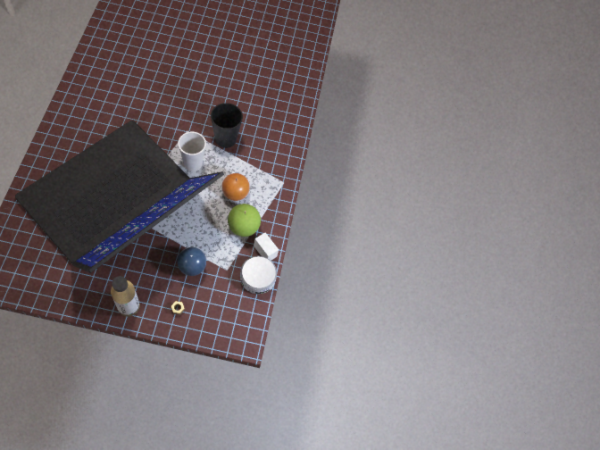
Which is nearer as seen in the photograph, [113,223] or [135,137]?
[113,223]

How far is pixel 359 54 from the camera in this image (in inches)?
111.17

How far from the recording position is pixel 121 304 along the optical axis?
4.058 ft

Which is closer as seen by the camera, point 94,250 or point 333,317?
point 94,250

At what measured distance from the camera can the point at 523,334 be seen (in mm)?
2308

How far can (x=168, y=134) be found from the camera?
154.0 centimetres

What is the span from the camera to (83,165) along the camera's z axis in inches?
57.21

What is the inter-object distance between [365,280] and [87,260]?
1.285 m

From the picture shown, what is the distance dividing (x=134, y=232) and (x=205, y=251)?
0.221m

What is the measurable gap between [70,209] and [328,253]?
3.813ft

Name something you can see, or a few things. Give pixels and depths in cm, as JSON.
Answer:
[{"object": "ball", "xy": [191, 261], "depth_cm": 132.7}, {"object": "can", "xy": [258, 274], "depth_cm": 136.7}, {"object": "cup", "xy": [226, 120], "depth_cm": 153.2}, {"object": "block", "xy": [265, 246], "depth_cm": 139.0}]

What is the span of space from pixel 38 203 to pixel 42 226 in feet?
0.207

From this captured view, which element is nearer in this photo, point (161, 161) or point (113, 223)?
point (113, 223)

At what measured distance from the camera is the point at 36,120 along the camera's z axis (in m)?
2.427

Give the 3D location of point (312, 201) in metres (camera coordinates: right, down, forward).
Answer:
(0.052, -0.097, 2.439)

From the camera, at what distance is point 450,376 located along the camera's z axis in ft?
7.201

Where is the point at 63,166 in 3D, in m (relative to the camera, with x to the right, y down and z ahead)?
(-0.582, -0.144, 1.445)

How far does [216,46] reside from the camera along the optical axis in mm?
1690
